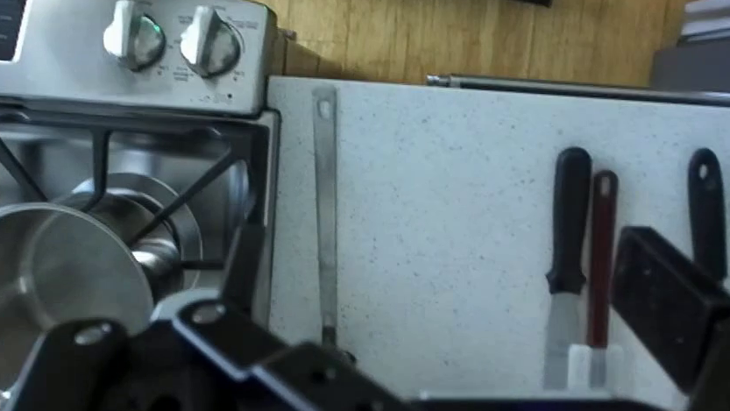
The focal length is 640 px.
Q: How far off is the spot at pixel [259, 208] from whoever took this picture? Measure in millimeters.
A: 587mm
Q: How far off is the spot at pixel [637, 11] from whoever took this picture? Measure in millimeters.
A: 1604mm
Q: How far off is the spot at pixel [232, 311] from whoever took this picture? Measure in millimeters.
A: 117mm
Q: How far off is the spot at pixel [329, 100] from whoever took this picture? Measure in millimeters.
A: 592mm
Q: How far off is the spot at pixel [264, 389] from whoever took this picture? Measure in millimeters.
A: 90mm
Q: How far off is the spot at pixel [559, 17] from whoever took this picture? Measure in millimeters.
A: 1605mm
